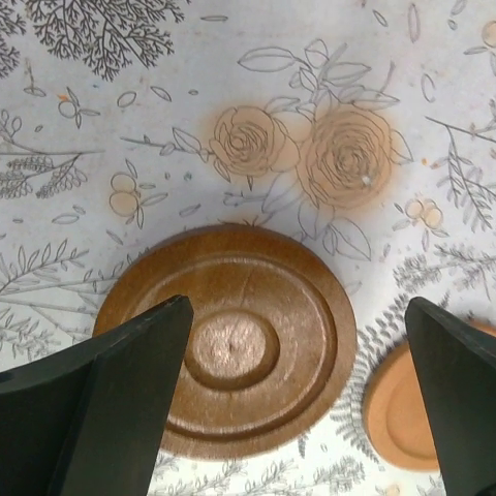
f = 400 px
**I'm aiming for the tan coaster located at <395, 419>: left or right from here?**
right

**Which way must you shift to be aligned with the ringed dark coaster located at <267, 366>: left or right?**
left

